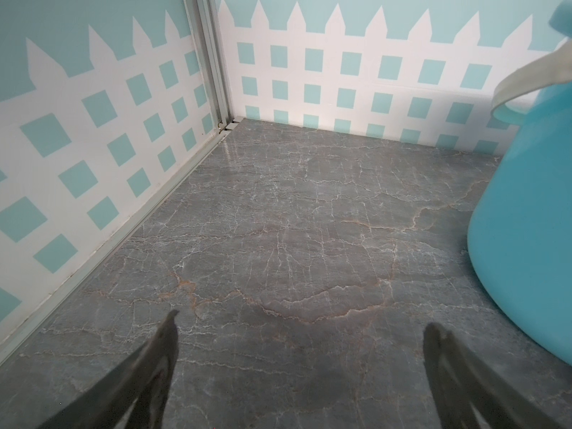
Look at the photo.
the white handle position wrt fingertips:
right 130 mm / up 92 mm / forward 74 mm
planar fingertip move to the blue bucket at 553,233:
right 155 mm / up 10 mm
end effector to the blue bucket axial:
61 mm
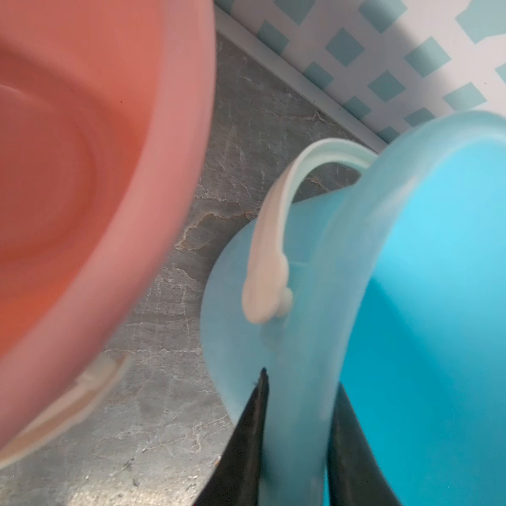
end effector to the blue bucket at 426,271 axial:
100 mm
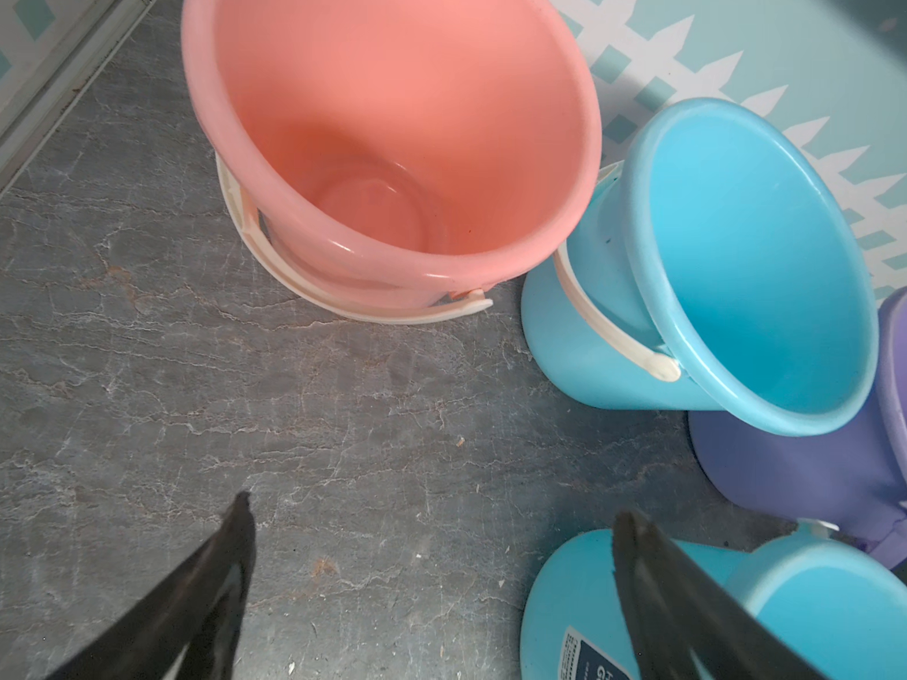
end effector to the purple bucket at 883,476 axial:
136 mm
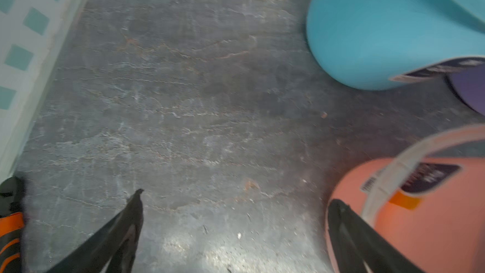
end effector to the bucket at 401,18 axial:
97 mm
